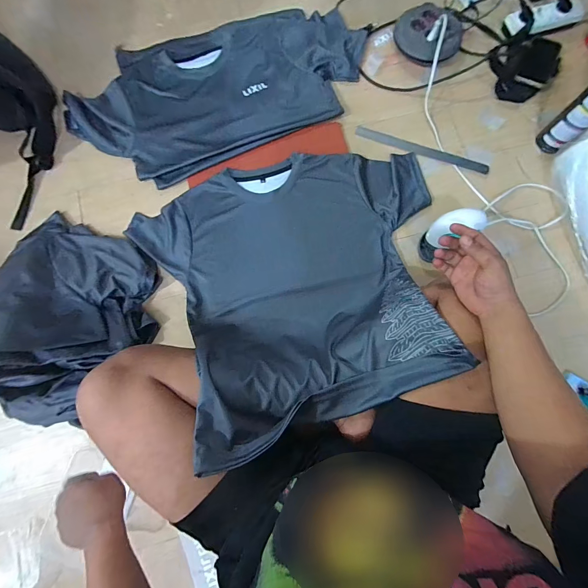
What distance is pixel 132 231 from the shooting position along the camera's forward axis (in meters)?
0.680

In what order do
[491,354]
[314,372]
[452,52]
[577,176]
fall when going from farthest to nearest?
[452,52], [577,176], [314,372], [491,354]

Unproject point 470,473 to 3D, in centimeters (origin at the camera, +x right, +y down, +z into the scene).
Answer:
(28.7, 29.0, 47.6)

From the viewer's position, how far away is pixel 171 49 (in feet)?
2.587

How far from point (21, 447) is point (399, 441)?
730 mm

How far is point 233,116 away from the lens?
0.754 m

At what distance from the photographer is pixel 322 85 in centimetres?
73.7

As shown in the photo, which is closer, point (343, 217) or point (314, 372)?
point (314, 372)

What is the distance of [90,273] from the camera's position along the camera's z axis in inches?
24.23

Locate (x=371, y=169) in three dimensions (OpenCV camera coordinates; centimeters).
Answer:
(18.1, -28.8, 69.2)

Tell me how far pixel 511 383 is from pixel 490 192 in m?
0.503

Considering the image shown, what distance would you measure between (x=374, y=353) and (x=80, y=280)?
58.4cm

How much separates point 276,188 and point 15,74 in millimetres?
611

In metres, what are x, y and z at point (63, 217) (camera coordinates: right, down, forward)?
(-0.515, -0.172, 0.689)

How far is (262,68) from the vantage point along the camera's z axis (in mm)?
754

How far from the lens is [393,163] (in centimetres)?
69.0

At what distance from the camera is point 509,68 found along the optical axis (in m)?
0.730

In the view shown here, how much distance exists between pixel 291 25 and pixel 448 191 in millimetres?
577

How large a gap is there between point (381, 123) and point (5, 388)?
3.006 feet

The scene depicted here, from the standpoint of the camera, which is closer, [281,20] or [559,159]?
[559,159]

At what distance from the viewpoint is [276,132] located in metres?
0.752

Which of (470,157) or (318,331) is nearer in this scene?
(318,331)

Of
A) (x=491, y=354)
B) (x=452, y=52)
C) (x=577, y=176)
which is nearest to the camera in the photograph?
(x=491, y=354)
